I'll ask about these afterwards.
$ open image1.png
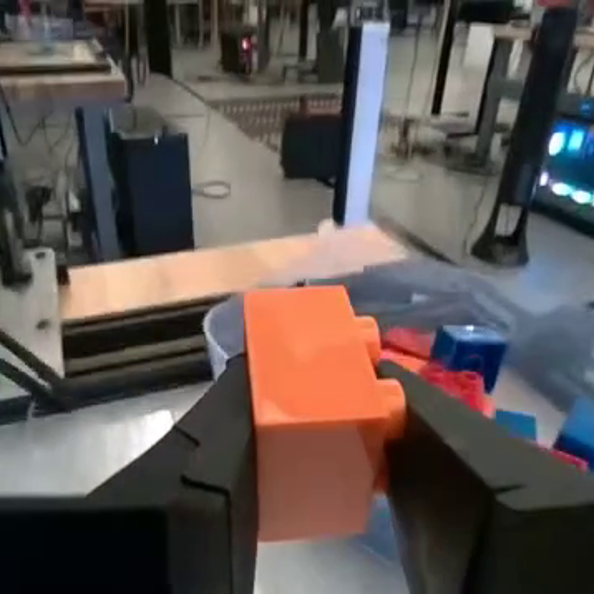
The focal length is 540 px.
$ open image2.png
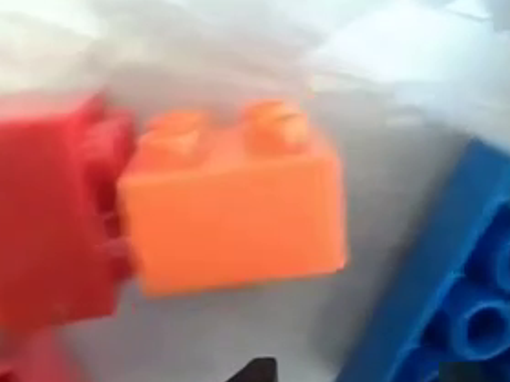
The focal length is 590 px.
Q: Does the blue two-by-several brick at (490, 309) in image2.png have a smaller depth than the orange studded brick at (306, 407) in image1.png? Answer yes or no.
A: No
